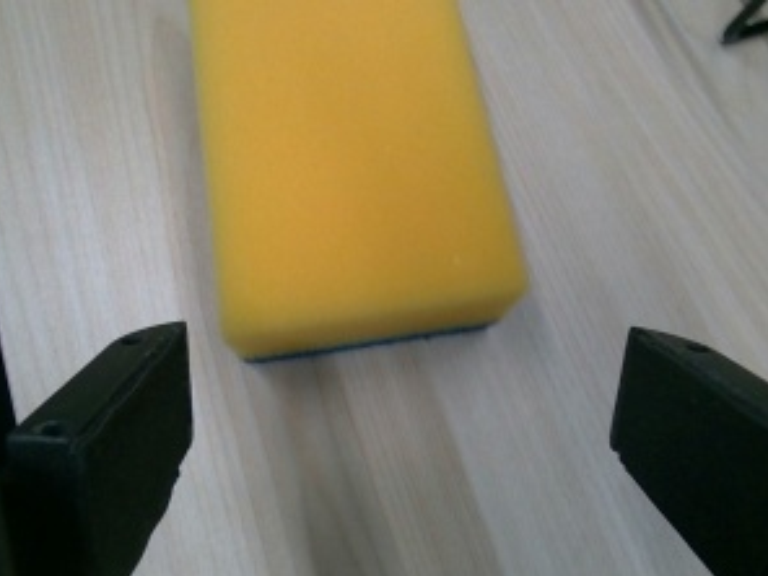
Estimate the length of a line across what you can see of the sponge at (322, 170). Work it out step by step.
Real size ≈ 6.8 cm
Endpoints: (208, 182), (495, 152)
Size in pixels = √((495 - 208)² + (182 - 152)²) = 289 px
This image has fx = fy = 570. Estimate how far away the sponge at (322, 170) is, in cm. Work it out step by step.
Distance from the camera = focal length · real size / size in pixels = 570 · 6.8 / 289 = 13.4 cm
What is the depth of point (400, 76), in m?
0.138
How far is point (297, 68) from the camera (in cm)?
13.8
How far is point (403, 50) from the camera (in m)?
0.139
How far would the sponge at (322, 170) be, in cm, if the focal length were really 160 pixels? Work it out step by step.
Distance from the camera = focal length · real size / size in pixels = 160 · 6.8 / 289 = 3.8 cm
